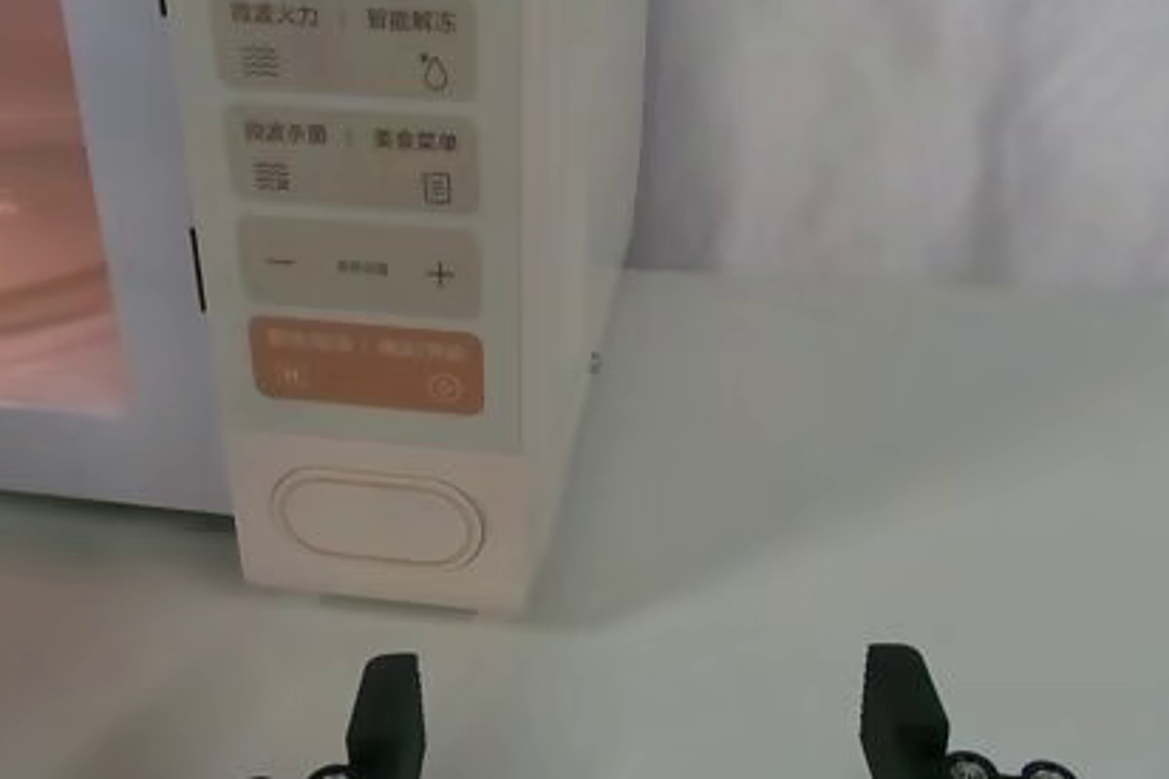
Operator: Say the depth of the orange key.
Robot: 273 mm
Operator: Tell me the actual length of the orange key.
Robot: 58 mm
